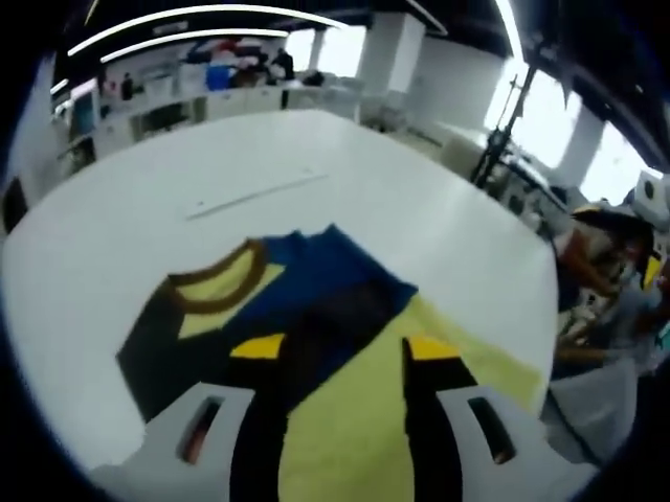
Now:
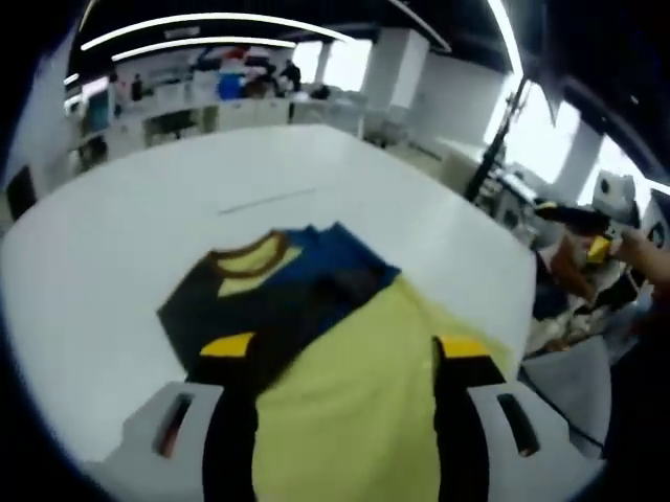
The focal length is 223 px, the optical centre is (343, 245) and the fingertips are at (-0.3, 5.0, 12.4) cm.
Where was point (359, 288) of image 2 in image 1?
[361, 319]
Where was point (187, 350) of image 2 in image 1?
[148, 407]
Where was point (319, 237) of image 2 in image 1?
[307, 247]
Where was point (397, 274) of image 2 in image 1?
[413, 294]
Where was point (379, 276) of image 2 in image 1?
[390, 300]
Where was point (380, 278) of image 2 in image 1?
[391, 303]
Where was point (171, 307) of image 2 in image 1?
[128, 351]
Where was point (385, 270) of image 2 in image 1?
[398, 290]
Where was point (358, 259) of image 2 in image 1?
[358, 275]
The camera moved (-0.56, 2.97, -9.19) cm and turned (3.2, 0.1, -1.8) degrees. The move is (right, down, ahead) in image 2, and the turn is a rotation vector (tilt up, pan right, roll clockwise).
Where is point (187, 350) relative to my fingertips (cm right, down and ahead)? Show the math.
Same point in image 1: (148, 407)
Lens distortion: too large to triangulate
Depth ≈ 18.4 cm
Right of the camera ≈ -17.5 cm
Down from the camera ≈ 11.9 cm
From the fingertips = (right, down, depth) − fingertips = (-17.5, 11.9, 18.4) − (-0.3, 5.0, 12.4) = (-17.2, 6.9, 6.0) cm
Would closing now pinch that exact spot? no
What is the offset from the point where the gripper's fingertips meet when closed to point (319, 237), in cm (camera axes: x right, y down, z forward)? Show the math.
Same point in image 1: (307, 247)
Lens distortion: small
Without the rotation = (307, 247) rotated by (-3.2, -0.1, 1.8) degrees = (306, 258)
Disparity in y = 258 − 237 = 21 px
Pixels from centre = 258 − 245 = 13 px
Depth = (focal length × move down − pixels from centre × move ahead) / disparity = (223 × 2.97 − 13 × (-9.19)) / 21 = (662.31 − (-119.47)) / 21 = 781.78 / 21 = 37.2 cm
Right of the camera ≈ -3.9 cm
Down from the camera ≈ -1.2 cm
From the fingertips = (right, down, depth) − fingertips = (-3.9, -1.2, 37.2) − (-0.3, 5.0, 12.4) = (-3.6, -6.2, 24.8) cm
Would closing now pinch that exact spot? no
